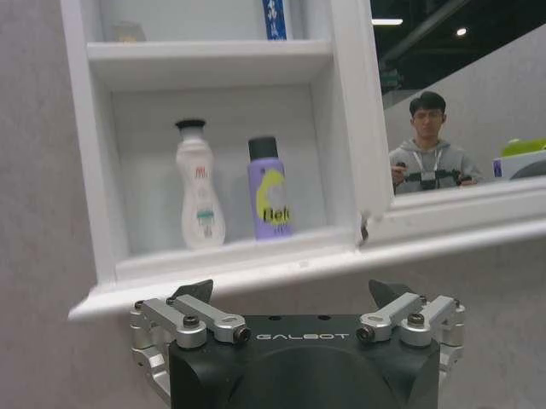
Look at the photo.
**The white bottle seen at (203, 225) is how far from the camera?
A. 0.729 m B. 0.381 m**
B

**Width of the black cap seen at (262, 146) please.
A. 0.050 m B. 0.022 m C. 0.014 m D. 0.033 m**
D

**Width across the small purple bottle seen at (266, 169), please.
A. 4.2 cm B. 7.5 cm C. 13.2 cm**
A

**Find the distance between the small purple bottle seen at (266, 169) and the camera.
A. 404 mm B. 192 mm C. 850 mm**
A

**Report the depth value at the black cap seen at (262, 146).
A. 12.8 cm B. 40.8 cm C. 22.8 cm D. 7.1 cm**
B

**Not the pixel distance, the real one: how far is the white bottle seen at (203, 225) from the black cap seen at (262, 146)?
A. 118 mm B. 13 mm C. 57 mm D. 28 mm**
A

